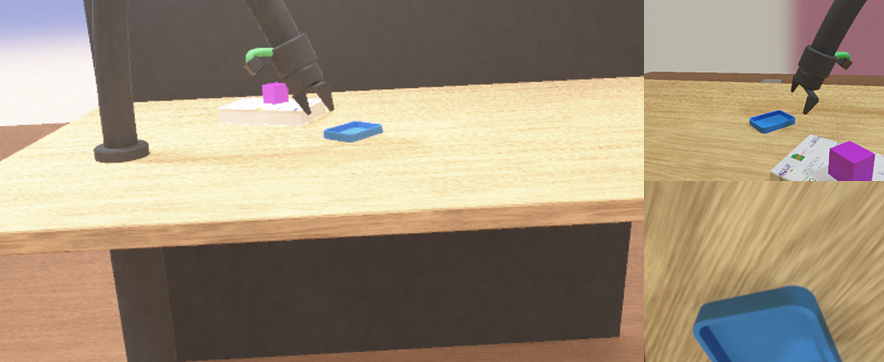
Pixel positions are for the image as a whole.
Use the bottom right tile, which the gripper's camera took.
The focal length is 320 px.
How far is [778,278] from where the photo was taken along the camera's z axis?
0.560 ft

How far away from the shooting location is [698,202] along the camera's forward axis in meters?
0.145

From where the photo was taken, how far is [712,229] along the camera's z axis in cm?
15.5

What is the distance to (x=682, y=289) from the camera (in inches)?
7.18

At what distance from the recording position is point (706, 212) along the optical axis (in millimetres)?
149

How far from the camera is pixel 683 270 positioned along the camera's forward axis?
173 millimetres

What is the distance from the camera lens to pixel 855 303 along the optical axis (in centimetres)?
17.6
